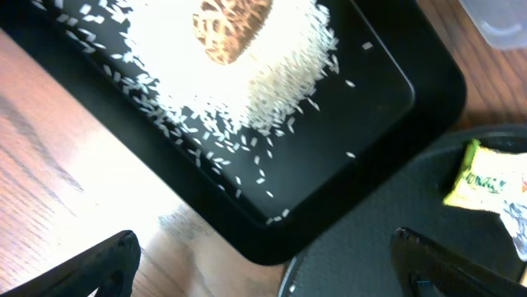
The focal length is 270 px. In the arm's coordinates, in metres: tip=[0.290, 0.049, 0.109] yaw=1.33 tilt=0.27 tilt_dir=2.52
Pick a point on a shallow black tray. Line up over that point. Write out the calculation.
Shallow black tray: at (383, 118)
Where the gripper would land: (248, 161)
Error right in the image ≈ 0.107 m
Error up in the image ≈ 0.034 m
Image right, in the arm's axes = (cos(yaw), sin(yaw)) = (cos(1.33), sin(1.33)) = (0.238, 0.971)
Image up, in the arm's axes = (-sin(yaw), cos(yaw)) = (-0.971, 0.238)
Move = error right × image right + error up × image up = 0.107 × (0.238, 0.971) + 0.034 × (-0.971, 0.238) = (-0.008, 0.112) m
New position = tip + move = (0.290, 0.049) + (-0.008, 0.112) = (0.282, 0.161) m
Length of the move = √((-0.008)² + 0.112²) = 0.112 m
Lined up already (within 0.02 m)? 0.112 ≥ 0.02, so no
